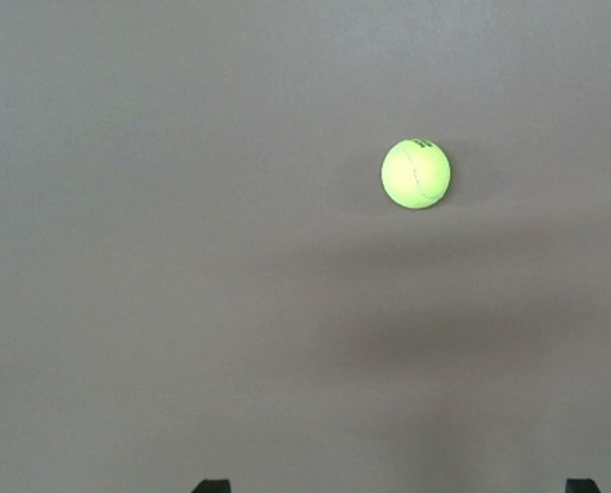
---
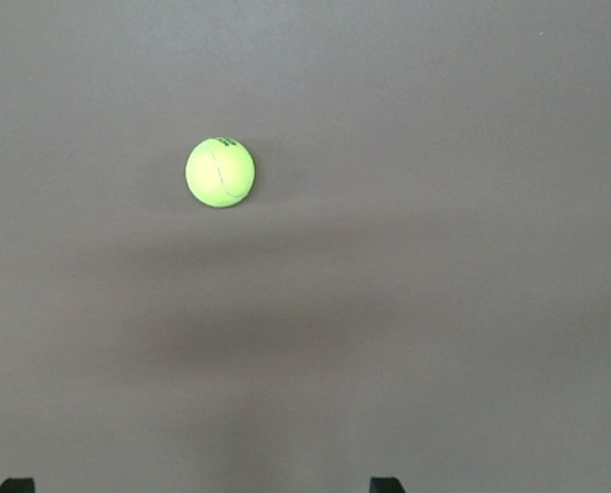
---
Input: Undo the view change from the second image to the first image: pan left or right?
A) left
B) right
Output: B
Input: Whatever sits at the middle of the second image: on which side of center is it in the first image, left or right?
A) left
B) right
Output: B
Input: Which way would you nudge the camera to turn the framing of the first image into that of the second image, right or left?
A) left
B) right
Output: B
